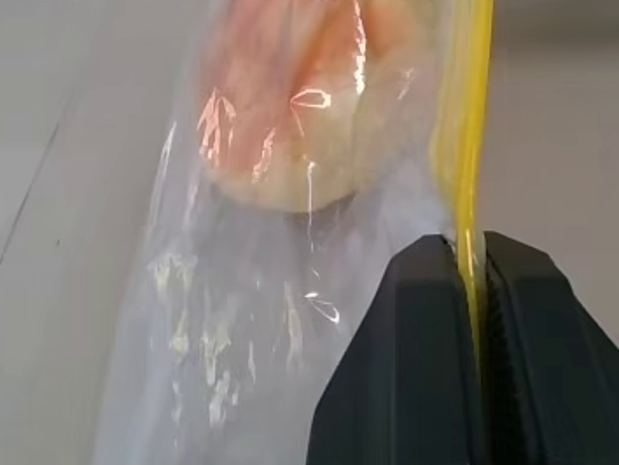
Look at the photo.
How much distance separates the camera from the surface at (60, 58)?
around 28.2 centimeters
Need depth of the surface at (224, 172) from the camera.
around 18.4 centimeters
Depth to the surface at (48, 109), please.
around 27.0 centimeters
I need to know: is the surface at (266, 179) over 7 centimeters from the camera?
yes
